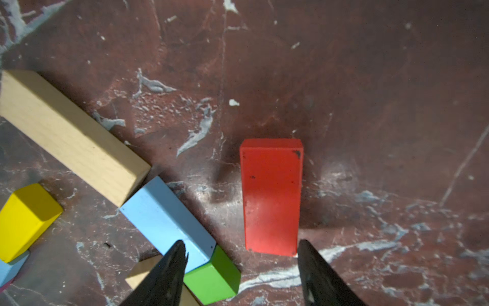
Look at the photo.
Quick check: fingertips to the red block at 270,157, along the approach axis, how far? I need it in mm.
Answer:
8 mm
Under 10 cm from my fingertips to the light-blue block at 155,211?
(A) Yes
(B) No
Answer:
A
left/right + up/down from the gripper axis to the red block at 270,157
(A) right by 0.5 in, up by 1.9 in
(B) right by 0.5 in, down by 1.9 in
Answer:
A
